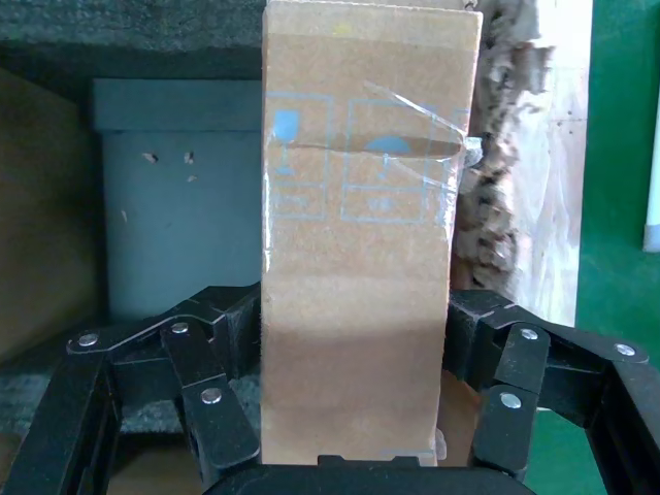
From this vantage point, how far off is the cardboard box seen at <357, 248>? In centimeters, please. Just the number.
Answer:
12.2
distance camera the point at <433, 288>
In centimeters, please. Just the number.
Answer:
12.6
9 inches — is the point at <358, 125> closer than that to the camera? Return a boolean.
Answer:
True
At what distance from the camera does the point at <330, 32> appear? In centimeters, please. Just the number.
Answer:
11.2
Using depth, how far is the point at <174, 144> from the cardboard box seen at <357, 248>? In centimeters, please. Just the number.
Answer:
31.1
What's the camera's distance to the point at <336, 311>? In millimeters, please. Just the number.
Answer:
125
